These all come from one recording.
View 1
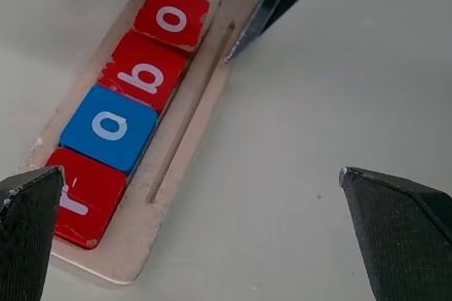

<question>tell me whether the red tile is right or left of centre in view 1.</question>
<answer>left</answer>
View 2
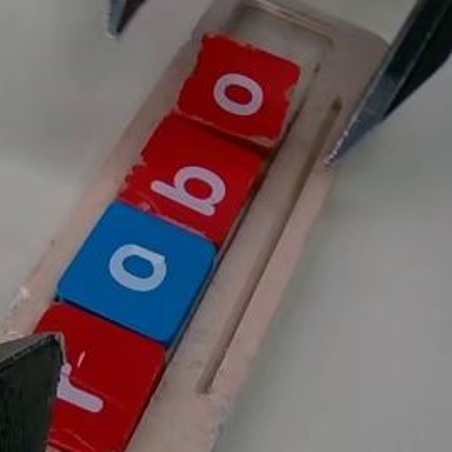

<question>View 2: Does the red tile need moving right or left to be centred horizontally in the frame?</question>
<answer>right</answer>
